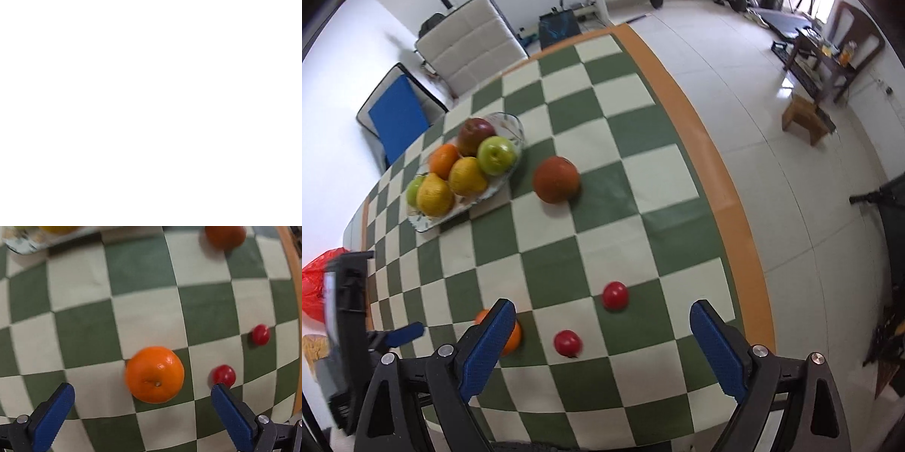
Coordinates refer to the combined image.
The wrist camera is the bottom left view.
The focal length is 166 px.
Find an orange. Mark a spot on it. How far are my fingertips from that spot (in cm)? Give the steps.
Where the fingertips would meet: at (141, 378), depth ~ 13.1 cm
Orange: at (154, 374), depth ~ 15.0 cm
Ahead = object depth - fingertip depth = 15.0 - 13.1 = 1.9 cm
Right of the fingertips ~ 1.2 cm
Down from the fingertips ~ 0.1 cm
Total distance = sqrt(ahead**2 + right**2 + down**2) = sqrt(1.9**2 + 1.2**2 + 0.1**2) = 2.2 cm
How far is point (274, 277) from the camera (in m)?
0.191
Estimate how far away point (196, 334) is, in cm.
19.2
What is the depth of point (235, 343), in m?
0.195
